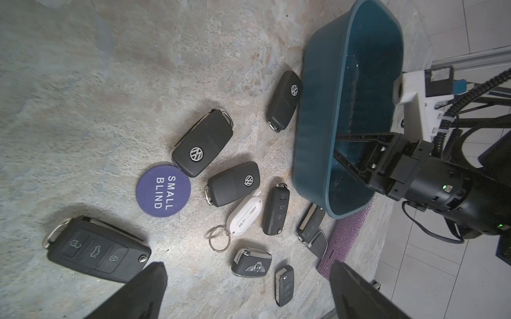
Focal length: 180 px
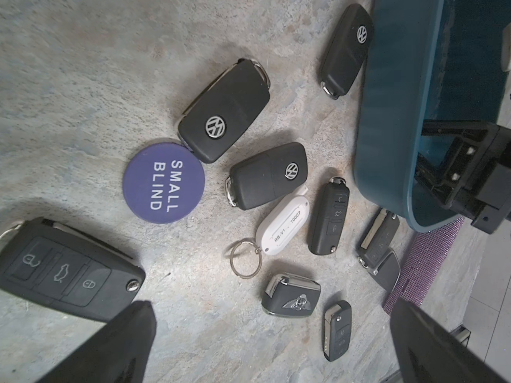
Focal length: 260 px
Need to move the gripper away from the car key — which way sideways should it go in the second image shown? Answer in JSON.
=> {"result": "right"}
